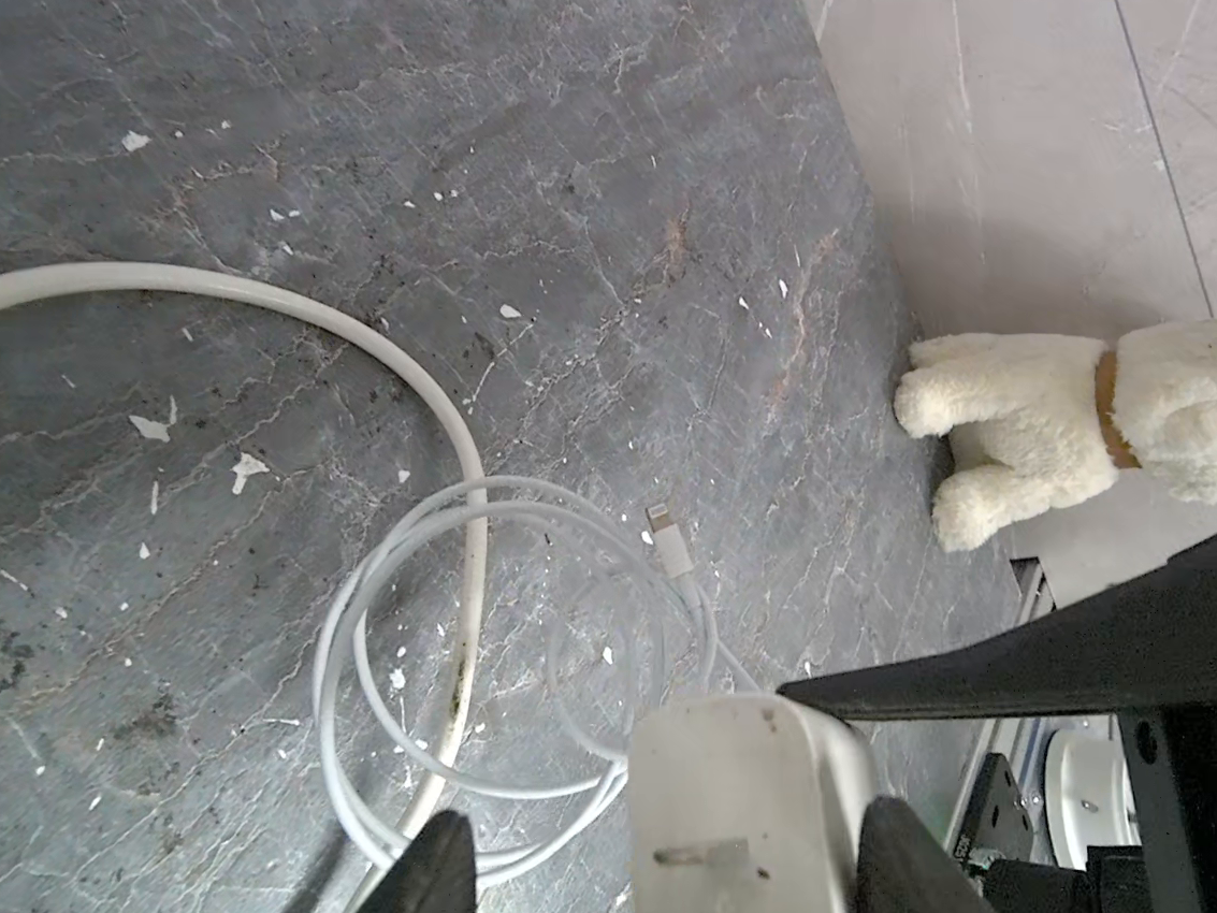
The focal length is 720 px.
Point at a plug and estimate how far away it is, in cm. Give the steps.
Pixel: (742, 902)
Edge pixels: (634, 905), (851, 905)
Apparent size = 851 - 634 = 217 px
Physical size ≈ 2.4 cm
Distance = focal length * physical size / apparent size = 720 * 2.4 / 217 = 8.0 cm
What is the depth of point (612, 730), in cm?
27.7
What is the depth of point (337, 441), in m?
0.223
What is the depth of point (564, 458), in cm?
28.7
